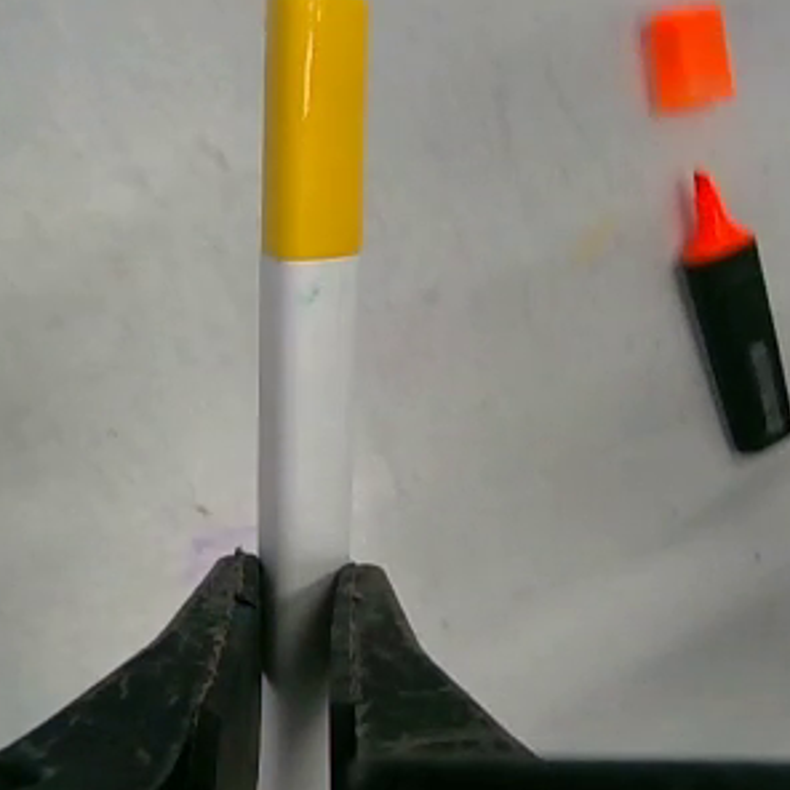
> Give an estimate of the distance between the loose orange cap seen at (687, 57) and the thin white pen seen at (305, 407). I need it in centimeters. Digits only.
28.3
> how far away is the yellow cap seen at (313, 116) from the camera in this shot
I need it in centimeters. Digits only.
12.0
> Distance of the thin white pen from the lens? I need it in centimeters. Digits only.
13.1
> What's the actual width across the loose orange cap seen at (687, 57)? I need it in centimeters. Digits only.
2.8
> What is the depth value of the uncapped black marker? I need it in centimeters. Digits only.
36.3
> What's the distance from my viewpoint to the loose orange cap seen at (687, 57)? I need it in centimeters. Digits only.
35.1
